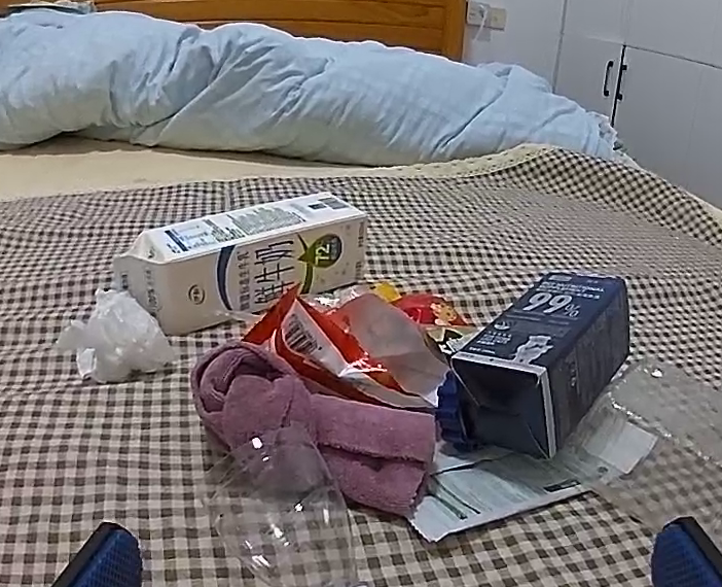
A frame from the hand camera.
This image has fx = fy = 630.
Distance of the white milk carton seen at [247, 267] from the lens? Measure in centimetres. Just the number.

53.1

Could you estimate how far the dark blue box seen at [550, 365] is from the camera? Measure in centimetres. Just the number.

33.5

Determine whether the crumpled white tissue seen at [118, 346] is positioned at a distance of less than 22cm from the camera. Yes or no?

No

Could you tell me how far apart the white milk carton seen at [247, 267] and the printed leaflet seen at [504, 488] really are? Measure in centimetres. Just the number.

28.8

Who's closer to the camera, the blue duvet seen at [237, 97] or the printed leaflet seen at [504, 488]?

printed leaflet

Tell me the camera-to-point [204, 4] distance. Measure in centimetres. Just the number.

184.5

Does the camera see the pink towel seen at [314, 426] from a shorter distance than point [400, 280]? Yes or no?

Yes

